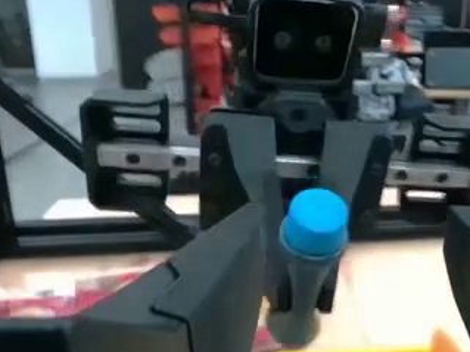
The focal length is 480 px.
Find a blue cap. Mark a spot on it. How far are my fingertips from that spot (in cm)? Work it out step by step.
Where the fingertips would meet: at (353, 220), depth ≈ 10.9 cm
Blue cap: at (316, 218), depth ≈ 12.3 cm
Forward = object depth − fingertip depth = 12.3 − 10.9 = 1.4 cm
Right of the fingertips ≈ -0.8 cm
Down from the fingertips ≈ 0.2 cm
Distance = √(forward² + right² + down²) = √(1.4² + (-0.8)² + 0.2²) = 1.6 cm
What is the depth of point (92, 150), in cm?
20.3
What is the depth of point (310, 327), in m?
0.148
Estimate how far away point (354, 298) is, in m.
0.508
